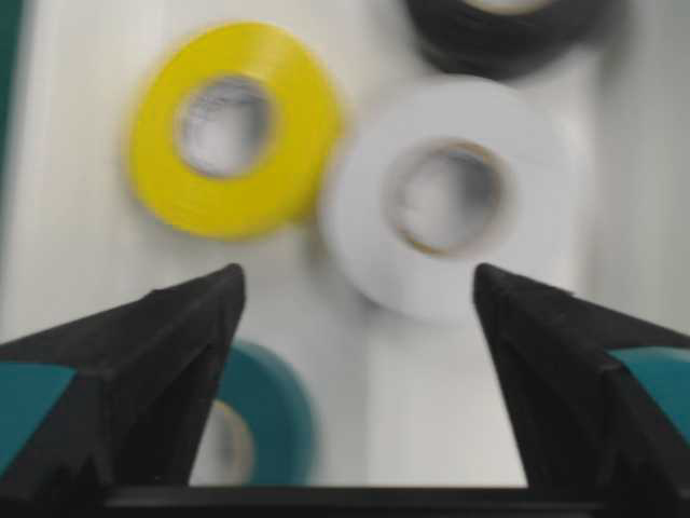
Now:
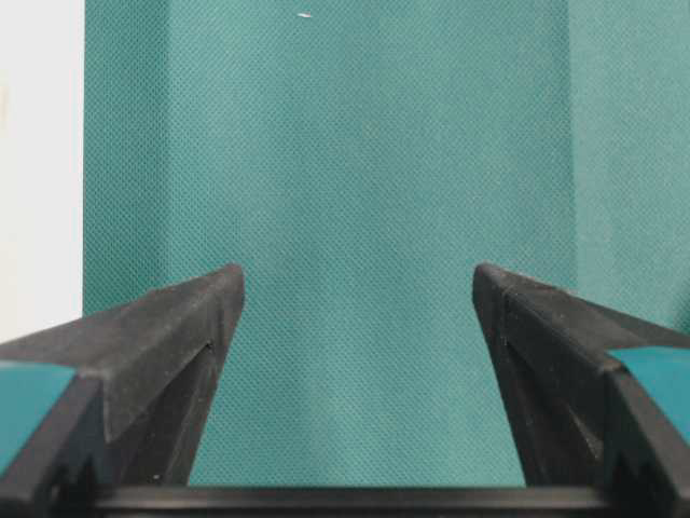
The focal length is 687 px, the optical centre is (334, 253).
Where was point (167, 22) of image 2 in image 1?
out of view
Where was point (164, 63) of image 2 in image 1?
out of view
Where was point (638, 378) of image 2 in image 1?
on the gripper
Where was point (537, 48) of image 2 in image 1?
out of view
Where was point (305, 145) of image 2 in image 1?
out of view
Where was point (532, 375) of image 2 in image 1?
on the gripper
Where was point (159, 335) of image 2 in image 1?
on the gripper
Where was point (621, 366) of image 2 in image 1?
on the gripper
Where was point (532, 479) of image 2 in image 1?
on the gripper
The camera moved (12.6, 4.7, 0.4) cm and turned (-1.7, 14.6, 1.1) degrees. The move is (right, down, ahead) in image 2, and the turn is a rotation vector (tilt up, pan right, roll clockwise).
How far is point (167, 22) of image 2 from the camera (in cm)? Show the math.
Same point in image 1: out of view, so can't triangulate
Depth by eye ≈ 22.0 cm
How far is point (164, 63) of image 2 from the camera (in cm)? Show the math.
Same point in image 1: out of view, so can't triangulate
Depth by eye ≈ 21.9 cm
